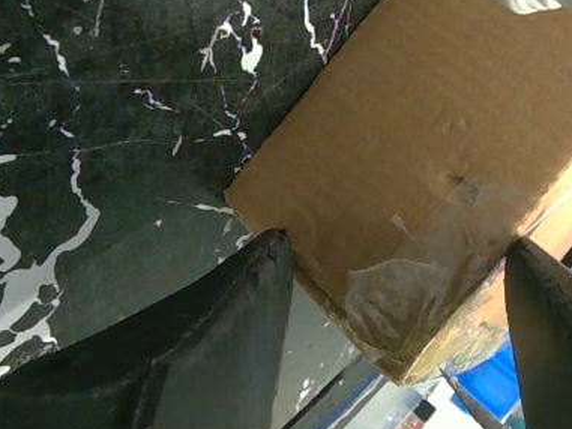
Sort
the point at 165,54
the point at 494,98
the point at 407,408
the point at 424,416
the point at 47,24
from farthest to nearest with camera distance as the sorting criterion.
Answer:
the point at 424,416
the point at 407,408
the point at 494,98
the point at 165,54
the point at 47,24

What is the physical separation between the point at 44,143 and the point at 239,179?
57mm

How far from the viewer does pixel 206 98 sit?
0.135m

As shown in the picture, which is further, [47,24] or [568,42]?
[568,42]

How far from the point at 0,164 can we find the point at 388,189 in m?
0.077

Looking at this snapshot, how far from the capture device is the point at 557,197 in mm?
142

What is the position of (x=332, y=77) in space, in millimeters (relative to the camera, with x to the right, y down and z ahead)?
(12, -34, 158)

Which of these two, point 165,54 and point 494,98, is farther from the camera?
point 494,98

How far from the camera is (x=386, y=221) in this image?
0.479ft

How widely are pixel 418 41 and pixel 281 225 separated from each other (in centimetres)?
5.5

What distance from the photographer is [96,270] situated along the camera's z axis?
14.8 cm

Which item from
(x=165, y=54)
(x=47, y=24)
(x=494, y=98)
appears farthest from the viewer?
(x=494, y=98)

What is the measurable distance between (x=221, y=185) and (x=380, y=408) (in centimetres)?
55.4

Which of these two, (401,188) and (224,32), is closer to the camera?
(224,32)

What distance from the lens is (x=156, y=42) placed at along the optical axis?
0.115 m

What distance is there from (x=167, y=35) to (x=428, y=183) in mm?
64

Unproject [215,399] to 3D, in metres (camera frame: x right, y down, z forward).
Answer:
(-0.009, 0.025, 0.093)

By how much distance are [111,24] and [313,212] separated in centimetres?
6.5

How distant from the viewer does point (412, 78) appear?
150mm

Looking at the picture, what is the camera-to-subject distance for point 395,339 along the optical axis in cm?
14.0

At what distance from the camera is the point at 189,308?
0.101m

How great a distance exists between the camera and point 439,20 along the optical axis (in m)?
0.149

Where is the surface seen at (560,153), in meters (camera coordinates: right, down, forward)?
(0.061, -0.013, 0.135)
